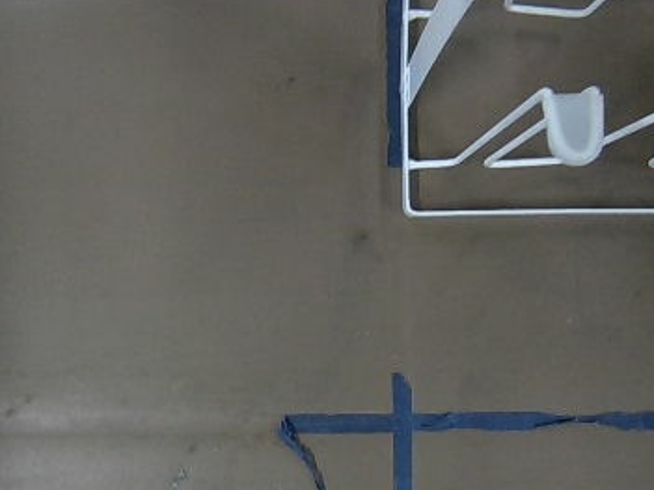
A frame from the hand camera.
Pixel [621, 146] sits 46.7 centimeters from the camera.
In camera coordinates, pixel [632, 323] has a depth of 46.2 centimeters.
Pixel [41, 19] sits 46.4 centimeters from the camera.
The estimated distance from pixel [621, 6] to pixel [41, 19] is 30.6 centimeters.
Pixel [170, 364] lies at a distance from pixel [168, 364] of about 0.1 centimeters.
